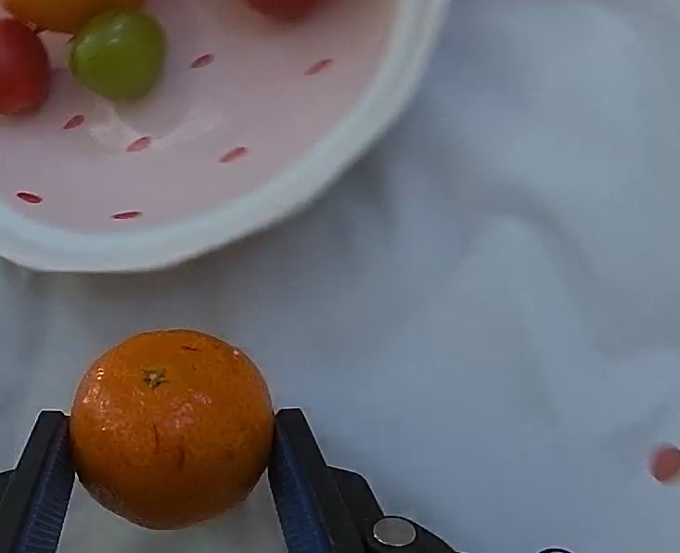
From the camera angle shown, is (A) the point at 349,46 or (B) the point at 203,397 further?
(A) the point at 349,46

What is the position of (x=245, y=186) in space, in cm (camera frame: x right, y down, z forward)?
(-2.6, -2.5, 15.6)

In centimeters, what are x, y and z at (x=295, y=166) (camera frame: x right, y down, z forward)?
(-1.1, -2.8, 14.5)

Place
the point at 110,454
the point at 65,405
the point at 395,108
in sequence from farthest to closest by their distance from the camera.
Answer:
the point at 65,405, the point at 395,108, the point at 110,454

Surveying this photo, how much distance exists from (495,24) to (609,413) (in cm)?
11.1

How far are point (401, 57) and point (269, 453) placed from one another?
103mm

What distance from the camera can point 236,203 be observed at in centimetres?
14.6

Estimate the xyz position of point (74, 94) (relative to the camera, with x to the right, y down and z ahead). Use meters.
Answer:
(-0.095, -0.069, 0.187)

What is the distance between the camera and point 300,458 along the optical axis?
0.099m

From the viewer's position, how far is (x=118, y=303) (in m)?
0.165

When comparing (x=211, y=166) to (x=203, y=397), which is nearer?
(x=203, y=397)

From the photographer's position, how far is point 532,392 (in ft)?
0.453

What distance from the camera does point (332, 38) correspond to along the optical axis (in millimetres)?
172

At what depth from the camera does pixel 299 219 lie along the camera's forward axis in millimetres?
159

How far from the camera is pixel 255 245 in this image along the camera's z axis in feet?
0.525

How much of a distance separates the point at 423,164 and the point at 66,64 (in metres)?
0.140

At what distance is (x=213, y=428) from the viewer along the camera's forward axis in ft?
0.335

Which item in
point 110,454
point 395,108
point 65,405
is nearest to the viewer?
point 110,454

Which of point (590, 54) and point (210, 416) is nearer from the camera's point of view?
point (210, 416)

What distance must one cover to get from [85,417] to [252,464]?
0.113 ft

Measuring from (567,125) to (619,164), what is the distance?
1.8cm

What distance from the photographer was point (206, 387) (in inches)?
4.14

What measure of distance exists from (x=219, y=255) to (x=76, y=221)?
0.047 meters
